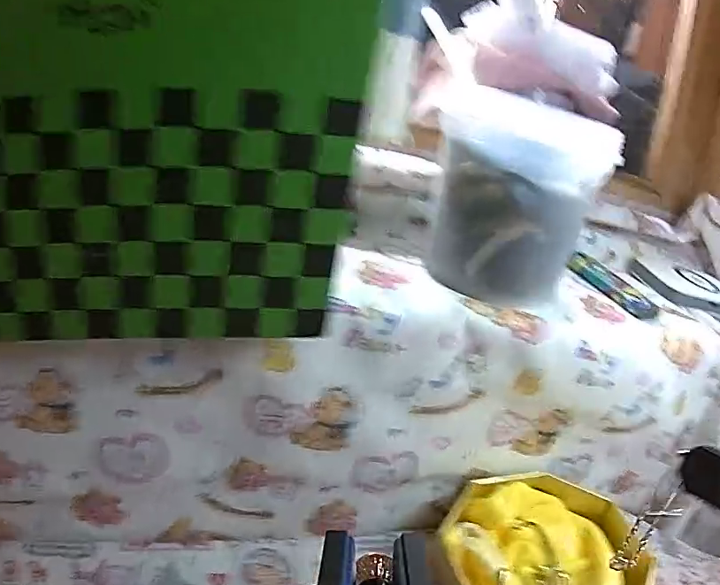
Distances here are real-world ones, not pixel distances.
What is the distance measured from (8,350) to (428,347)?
190 mm

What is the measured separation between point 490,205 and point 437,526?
195 millimetres

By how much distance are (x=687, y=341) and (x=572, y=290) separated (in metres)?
0.082

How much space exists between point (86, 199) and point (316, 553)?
0.219m

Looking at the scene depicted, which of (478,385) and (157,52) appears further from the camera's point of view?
(478,385)

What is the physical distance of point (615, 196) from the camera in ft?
1.365

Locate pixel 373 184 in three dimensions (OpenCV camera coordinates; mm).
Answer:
(8, -67, 329)

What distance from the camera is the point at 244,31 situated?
153mm

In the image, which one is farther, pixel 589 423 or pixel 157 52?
pixel 589 423

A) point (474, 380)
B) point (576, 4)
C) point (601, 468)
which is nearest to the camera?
point (474, 380)

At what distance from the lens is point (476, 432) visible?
287mm

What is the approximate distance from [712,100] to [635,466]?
0.340 meters

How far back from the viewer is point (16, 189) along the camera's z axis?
0.153 m

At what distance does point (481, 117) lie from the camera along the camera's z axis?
24.1cm

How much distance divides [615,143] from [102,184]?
23.0cm

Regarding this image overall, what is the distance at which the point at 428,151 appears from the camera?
0.367 meters

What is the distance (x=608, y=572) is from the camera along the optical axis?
9.76 inches

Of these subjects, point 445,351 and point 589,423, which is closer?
point 445,351

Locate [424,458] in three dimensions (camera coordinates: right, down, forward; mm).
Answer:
(35, 89, 283)

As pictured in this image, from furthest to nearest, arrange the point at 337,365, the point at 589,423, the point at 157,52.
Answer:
1. the point at 589,423
2. the point at 337,365
3. the point at 157,52

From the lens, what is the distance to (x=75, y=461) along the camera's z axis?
9.04 inches

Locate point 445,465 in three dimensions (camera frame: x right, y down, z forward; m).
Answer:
(0.048, 0.095, 0.290)

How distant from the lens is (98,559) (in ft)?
0.786
